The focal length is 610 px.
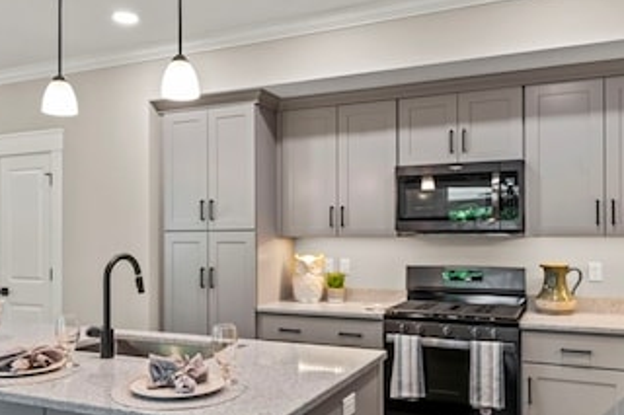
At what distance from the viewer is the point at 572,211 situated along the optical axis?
3.70 metres

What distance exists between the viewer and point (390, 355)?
369 centimetres

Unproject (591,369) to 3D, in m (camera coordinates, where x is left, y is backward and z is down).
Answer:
(-1.51, -3.34, 0.88)

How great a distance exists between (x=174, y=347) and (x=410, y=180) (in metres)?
2.11

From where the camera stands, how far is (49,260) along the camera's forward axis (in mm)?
4878

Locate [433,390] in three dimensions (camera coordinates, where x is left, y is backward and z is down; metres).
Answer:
(-0.71, -3.61, 1.09)

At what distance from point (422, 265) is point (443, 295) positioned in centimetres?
25

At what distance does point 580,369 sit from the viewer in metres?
3.37

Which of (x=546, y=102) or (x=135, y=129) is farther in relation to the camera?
(x=135, y=129)

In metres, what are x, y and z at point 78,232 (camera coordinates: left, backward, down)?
(1.87, -4.76, 0.20)

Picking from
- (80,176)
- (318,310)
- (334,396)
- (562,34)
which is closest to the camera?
(334,396)

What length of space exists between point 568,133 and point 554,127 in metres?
0.08

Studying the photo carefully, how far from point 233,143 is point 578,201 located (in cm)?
226

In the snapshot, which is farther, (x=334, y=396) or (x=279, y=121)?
(x=279, y=121)

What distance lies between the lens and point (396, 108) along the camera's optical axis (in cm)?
411

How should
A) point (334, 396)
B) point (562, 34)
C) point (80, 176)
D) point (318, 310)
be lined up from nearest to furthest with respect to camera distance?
point (334, 396), point (562, 34), point (318, 310), point (80, 176)

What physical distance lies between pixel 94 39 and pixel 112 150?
0.84 meters

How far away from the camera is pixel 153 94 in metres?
4.52

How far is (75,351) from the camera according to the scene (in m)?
2.44

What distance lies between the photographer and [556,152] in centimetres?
373

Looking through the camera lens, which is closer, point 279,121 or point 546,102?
point 546,102

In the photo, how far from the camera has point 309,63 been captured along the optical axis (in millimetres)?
3958

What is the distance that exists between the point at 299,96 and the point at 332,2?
83cm
